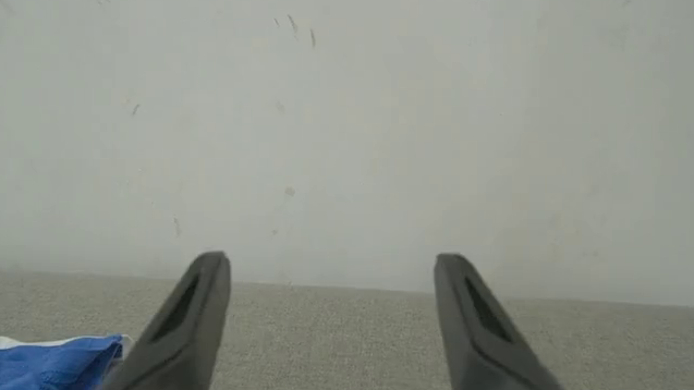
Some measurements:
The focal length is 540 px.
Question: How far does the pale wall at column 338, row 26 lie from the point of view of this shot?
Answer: About 47.5cm

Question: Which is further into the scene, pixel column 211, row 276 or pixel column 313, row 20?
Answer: Pixel column 313, row 20

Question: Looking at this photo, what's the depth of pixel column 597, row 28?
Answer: About 46.0cm

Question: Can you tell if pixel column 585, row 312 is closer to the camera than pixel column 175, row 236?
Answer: Yes

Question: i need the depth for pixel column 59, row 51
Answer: About 50.7cm

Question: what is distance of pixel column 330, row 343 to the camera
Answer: About 37.4cm

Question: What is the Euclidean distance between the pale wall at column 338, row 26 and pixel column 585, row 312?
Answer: About 31.9cm

